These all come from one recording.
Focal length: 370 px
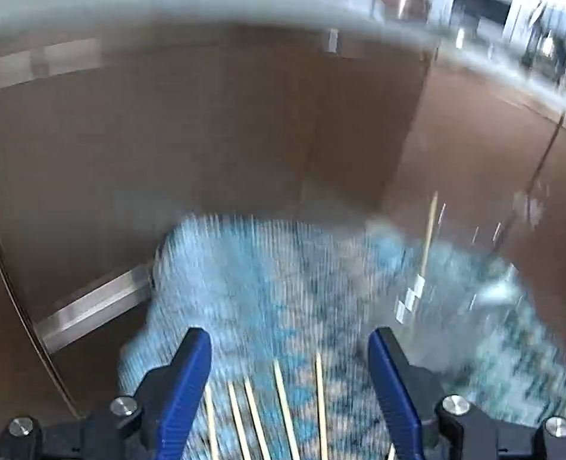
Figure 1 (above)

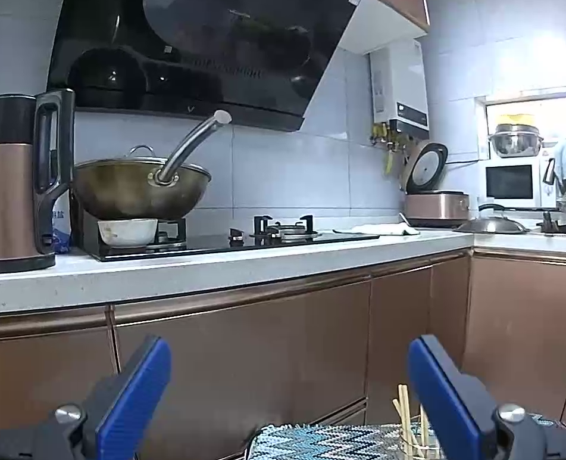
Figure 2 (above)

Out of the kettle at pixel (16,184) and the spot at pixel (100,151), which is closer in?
kettle at pixel (16,184)
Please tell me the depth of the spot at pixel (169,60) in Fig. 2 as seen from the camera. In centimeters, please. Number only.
91
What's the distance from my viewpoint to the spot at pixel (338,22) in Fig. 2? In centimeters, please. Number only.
108
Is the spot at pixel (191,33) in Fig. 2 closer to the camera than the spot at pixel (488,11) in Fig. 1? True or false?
true
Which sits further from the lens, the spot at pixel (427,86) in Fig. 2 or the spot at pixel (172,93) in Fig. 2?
spot at pixel (427,86) in Fig. 2
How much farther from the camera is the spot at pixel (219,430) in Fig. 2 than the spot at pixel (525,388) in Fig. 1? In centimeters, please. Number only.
20
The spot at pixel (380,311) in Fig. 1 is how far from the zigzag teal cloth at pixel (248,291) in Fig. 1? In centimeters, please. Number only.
16
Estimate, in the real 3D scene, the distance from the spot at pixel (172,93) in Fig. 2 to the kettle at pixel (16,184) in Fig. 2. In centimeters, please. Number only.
66
